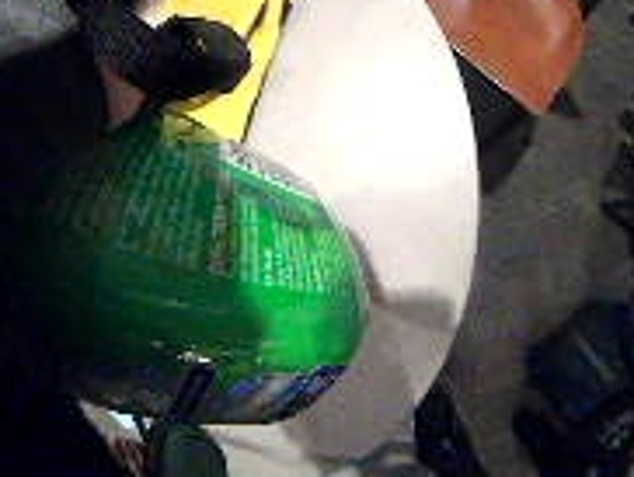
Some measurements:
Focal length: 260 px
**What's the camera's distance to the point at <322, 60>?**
0.168 m

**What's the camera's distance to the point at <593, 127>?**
0.626 m

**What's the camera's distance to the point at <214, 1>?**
0.180 m

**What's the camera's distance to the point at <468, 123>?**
0.140 m

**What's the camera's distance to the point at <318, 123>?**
0.174 m

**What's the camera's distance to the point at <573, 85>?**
0.626 m

